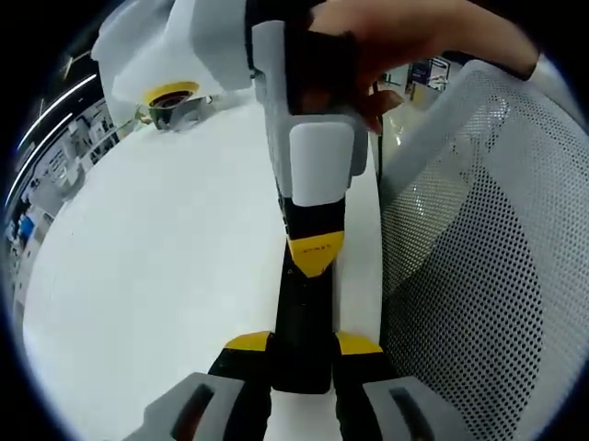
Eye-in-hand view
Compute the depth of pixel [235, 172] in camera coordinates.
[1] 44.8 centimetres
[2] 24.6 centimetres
2
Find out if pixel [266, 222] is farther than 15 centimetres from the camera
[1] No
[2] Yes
2
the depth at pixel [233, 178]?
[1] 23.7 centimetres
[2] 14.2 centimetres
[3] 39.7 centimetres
1
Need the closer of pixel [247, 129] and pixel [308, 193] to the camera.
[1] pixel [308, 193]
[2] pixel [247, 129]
1
